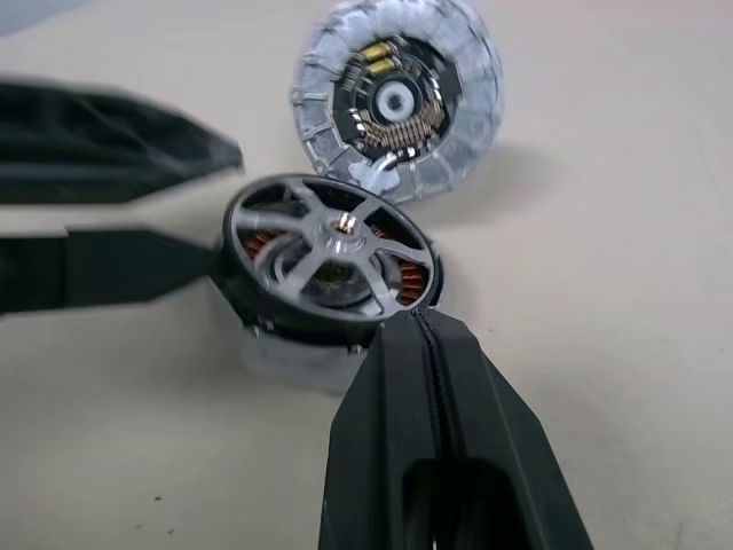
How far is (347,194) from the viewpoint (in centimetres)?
20.5

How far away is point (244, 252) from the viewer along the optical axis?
0.546ft

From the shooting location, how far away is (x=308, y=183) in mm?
201

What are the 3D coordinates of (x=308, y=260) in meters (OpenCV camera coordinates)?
(-0.020, -0.006, 0.174)

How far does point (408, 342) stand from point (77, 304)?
12.3 centimetres

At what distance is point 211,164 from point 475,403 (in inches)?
3.97

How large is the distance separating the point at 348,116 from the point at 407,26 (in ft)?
0.147

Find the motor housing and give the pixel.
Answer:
[332,332]

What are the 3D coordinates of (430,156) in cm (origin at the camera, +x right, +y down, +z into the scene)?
(3.1, -5.3, 20.3)

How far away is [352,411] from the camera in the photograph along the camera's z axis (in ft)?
0.225

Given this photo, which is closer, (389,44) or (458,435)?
(458,435)

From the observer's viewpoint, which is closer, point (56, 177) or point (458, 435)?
point (458, 435)

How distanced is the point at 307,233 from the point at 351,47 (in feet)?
0.275

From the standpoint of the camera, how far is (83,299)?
148 millimetres

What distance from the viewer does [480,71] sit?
19.0 cm

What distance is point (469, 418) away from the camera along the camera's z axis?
0.064m

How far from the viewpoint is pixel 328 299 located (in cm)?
16.7

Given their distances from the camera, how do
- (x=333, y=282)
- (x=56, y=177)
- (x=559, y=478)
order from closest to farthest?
(x=559, y=478) → (x=56, y=177) → (x=333, y=282)
